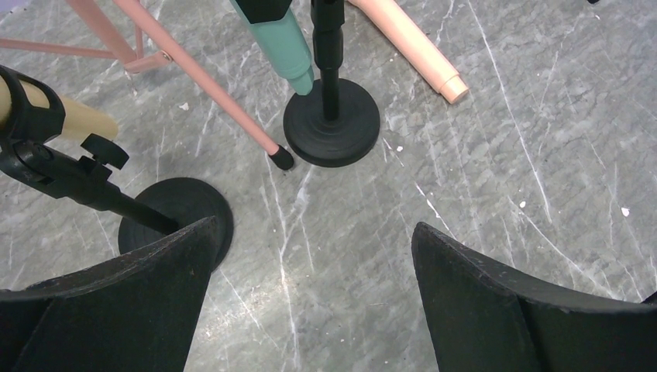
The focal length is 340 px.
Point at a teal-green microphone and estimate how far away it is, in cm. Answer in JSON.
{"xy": [267, 17], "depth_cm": 20.2}
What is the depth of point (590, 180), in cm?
36.1
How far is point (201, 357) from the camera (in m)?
0.31
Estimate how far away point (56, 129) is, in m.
0.21
